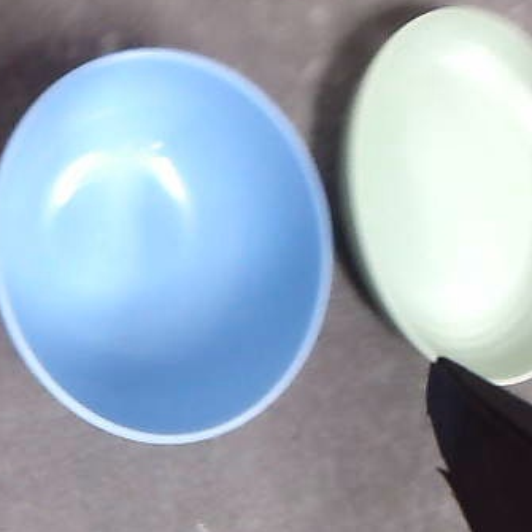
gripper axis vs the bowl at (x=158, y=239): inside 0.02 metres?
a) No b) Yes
a
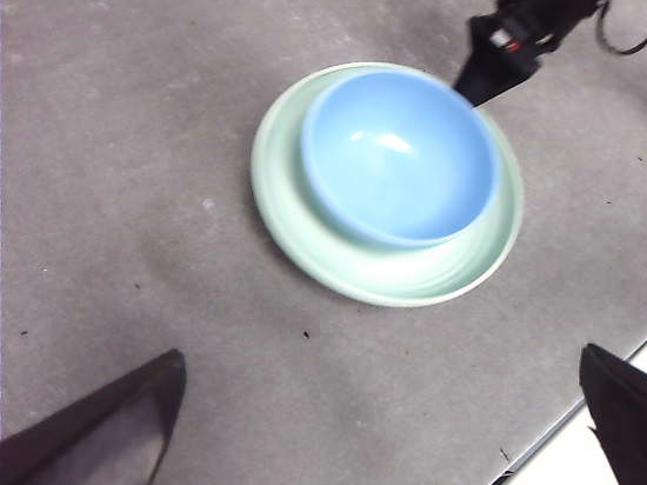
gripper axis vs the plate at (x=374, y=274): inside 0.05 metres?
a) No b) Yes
a
